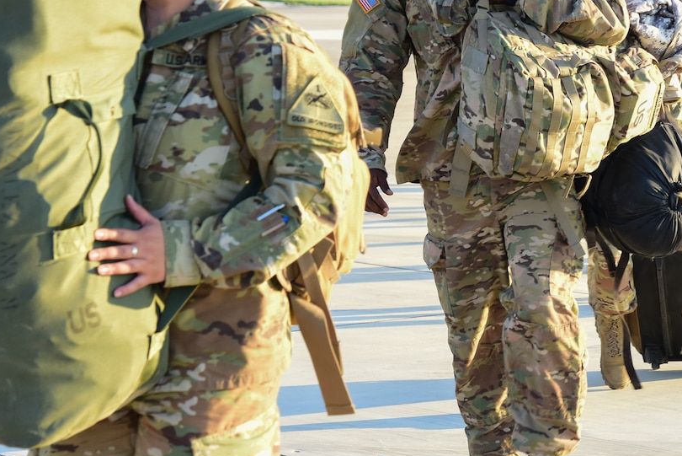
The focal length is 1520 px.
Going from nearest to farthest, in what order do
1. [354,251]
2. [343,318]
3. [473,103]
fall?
[354,251], [473,103], [343,318]

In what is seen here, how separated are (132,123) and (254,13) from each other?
0.29m

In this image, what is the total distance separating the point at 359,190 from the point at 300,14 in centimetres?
5431

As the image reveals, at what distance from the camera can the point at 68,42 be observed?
7.94 feet

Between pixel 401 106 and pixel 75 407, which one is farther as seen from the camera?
pixel 401 106

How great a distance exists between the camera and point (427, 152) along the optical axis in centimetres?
428

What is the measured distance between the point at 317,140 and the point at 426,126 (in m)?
1.66

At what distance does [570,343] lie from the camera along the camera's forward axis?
4056mm

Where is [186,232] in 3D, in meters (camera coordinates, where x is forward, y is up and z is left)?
(2.60, -0.01, 0.26)

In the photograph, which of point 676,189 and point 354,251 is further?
point 676,189

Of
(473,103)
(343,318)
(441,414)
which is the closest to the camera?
(473,103)

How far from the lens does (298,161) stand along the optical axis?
263 cm

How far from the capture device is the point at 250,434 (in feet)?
8.78

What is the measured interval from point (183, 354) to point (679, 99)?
3.15 m

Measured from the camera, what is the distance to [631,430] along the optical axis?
16.6ft

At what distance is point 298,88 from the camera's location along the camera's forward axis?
2634 mm

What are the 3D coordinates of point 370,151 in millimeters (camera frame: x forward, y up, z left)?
(4183, 211, -82)

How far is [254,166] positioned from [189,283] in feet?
0.92

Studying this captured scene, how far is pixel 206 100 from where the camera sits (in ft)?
8.80

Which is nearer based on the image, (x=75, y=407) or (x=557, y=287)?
(x=75, y=407)

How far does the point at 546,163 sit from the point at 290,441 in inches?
60.6

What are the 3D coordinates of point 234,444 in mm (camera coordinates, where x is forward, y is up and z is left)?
(2644, -370, 181)

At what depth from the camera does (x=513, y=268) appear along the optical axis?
4.12m
